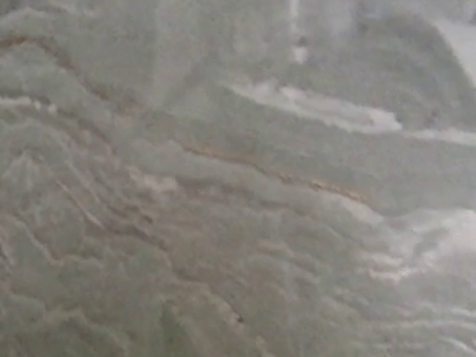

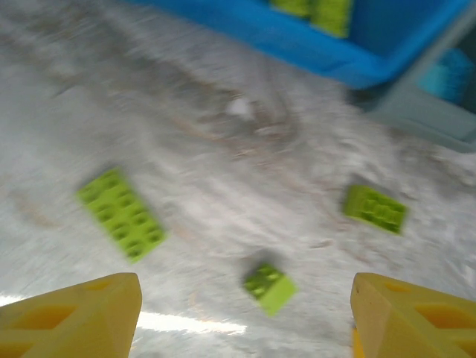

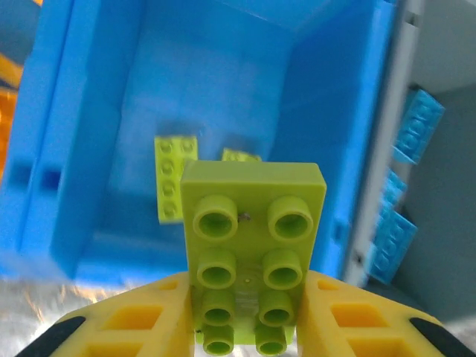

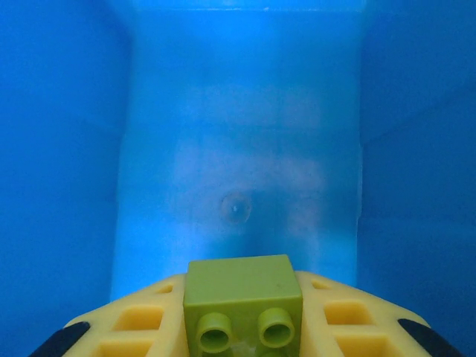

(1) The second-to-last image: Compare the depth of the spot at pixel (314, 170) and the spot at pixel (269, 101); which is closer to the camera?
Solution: Between the spot at pixel (314, 170) and the spot at pixel (269, 101), the one closer to the camera is the spot at pixel (314, 170).
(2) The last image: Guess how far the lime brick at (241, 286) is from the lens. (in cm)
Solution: Relative to the camera, the lime brick at (241, 286) sits at a depth of 7.2 centimeters.
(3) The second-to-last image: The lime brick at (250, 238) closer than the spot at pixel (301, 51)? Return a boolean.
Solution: True
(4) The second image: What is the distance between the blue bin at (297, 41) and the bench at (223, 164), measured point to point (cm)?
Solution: The blue bin at (297, 41) and the bench at (223, 164) sit about 10.7 centimeters from each other.
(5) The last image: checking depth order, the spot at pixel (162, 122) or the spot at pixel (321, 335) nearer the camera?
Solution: Looking at the spot at pixel (162, 122) and the spot at pixel (321, 335), the camera sits closer to the spot at pixel (321, 335).
